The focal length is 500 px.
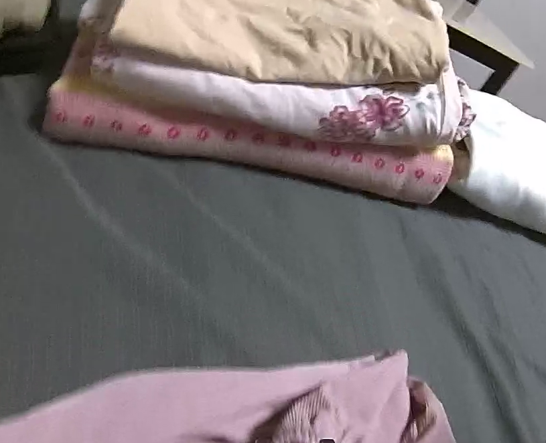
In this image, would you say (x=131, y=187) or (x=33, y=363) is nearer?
(x=33, y=363)

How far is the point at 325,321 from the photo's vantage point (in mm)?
253

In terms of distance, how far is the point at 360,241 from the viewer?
1.001 ft

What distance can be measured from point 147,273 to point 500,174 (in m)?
0.260

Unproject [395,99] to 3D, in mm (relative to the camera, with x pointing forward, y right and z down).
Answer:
(290, 72, -75)

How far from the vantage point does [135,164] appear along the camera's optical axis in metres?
0.281

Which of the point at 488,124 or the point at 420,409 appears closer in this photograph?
the point at 420,409

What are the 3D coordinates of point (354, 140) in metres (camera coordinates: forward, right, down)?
(0.300, 0.048, -0.050)

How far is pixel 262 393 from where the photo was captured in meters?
0.200

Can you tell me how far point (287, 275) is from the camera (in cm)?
26.4

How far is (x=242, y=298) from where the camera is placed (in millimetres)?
244

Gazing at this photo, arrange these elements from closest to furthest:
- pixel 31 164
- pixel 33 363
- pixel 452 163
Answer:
pixel 33 363, pixel 31 164, pixel 452 163

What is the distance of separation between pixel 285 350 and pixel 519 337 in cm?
17.9

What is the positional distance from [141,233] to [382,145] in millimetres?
155

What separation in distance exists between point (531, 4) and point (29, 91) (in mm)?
1801

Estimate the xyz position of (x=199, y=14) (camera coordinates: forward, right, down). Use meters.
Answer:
(0.271, -0.042, -0.121)

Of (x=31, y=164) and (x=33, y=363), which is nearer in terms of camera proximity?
(x=33, y=363)

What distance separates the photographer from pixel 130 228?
0.248 m

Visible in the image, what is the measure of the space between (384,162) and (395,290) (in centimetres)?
8.6

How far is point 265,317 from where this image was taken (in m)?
0.241

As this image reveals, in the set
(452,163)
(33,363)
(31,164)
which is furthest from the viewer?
(452,163)

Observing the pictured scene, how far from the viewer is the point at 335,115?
0.936 ft

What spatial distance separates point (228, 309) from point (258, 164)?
107mm
